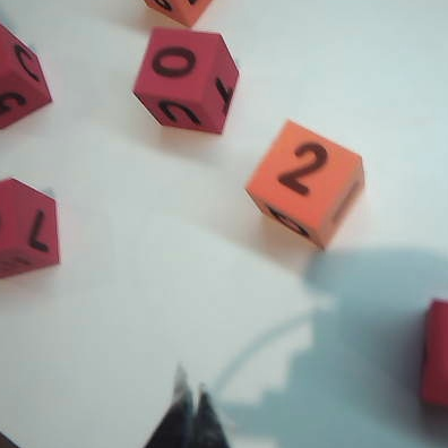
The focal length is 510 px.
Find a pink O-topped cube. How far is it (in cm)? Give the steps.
Position in the image: (188, 71)
Opposite edges: (173, 125), (200, 32)
Size in the image = √((200 - 173)² + (125 - 32)²) = 97 px
True size ≈ 6.9 cm
Distance = focal length × true size / size in the image = 510 × 6.9 / 97 = 36.3 cm
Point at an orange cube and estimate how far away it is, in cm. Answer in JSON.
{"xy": [307, 181], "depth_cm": 29.6}
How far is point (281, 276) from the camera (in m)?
0.335
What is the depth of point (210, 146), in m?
0.376
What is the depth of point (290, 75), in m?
0.377
